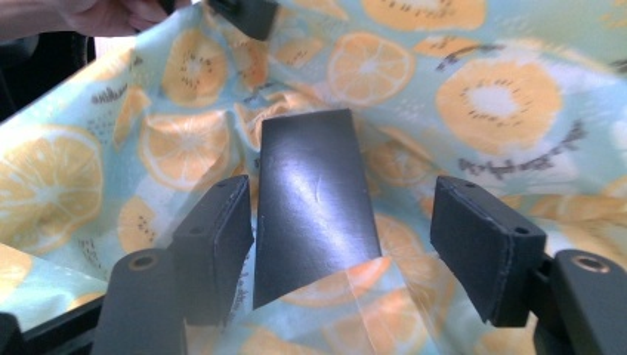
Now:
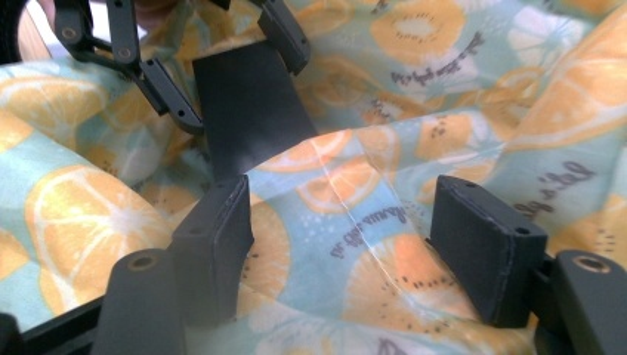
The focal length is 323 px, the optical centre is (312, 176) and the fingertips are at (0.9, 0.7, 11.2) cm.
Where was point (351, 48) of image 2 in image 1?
[411, 123]
